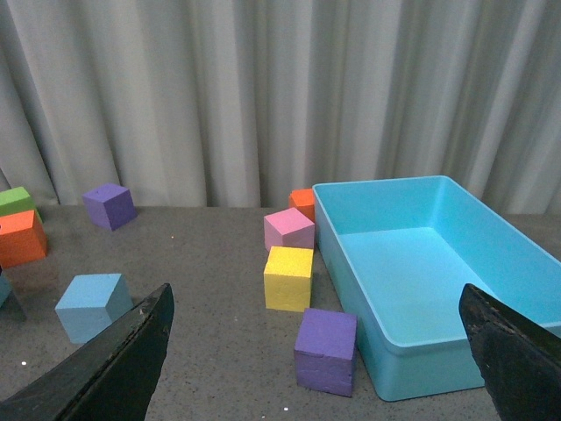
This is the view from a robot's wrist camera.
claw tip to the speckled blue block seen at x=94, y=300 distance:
38.0 cm
